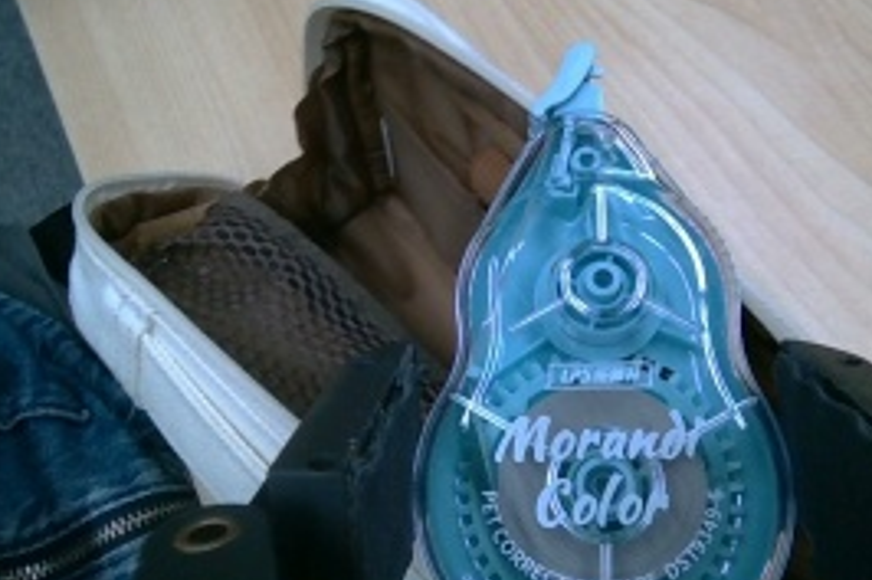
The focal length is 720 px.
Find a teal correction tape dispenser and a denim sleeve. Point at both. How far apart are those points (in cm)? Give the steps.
Teal correction tape dispenser: pixel (608, 496), depth ~ 8.3 cm
Denim sleeve: pixel (14, 476), depth ~ 22.0 cm
Gap across the image ~ 17.2 cm
Depth gap = 22.0 - 8.3 = 13.7 cm
Total distance = sqrt(gap across the image**2 + depth gap**2) = sqrt(17.2**2 + 13.7**2) = 22.0 cm
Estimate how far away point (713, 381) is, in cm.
8.6
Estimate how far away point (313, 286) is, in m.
0.18
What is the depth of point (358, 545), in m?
0.07
